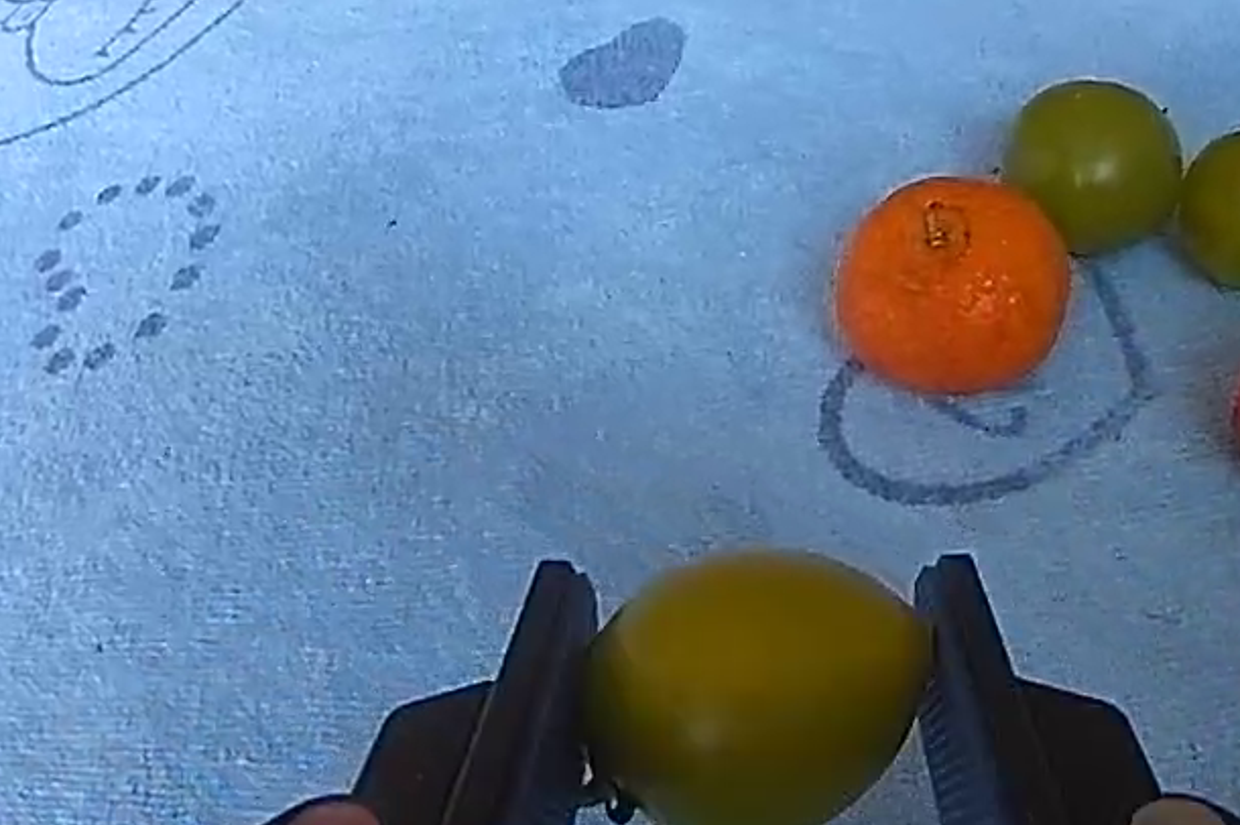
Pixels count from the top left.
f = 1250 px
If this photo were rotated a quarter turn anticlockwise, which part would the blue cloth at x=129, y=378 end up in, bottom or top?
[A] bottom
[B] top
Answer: [A]
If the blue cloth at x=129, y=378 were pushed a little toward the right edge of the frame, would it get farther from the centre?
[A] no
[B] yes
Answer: [A]
